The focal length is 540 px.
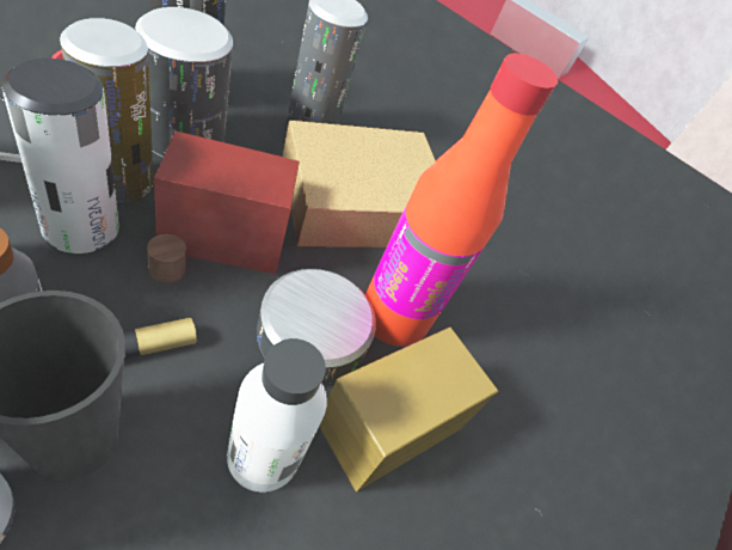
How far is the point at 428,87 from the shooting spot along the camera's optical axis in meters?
0.693

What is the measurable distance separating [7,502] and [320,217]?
0.906 feet

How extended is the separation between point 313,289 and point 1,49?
15.92 inches

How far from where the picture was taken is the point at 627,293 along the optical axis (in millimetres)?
551

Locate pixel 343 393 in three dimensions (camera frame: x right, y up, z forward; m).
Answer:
(-0.014, -0.072, 0.328)

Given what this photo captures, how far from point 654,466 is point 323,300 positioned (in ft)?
0.969

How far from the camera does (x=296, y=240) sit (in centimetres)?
47.3

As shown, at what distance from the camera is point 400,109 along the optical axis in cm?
64.6

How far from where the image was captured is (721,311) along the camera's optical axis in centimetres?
57.5

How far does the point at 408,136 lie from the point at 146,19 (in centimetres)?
24.8

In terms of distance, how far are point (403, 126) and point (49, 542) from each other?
1.658 feet

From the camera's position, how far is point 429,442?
14.39 inches

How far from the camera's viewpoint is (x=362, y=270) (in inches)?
18.67

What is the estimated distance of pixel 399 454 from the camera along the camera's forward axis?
0.332m

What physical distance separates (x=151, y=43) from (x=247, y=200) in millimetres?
149

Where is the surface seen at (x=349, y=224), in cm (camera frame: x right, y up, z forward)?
(-1.4, 4.3, 46.1)

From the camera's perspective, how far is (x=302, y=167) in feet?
1.519

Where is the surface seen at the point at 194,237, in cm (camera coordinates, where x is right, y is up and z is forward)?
(-13.2, 2.9, 41.6)
